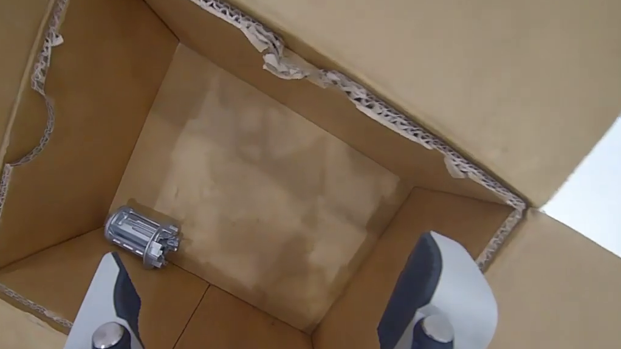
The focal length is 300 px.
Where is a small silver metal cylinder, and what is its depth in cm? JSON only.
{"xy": [144, 238], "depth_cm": 30.7}
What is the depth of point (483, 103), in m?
0.161
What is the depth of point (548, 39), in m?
0.153
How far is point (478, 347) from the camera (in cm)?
8.1
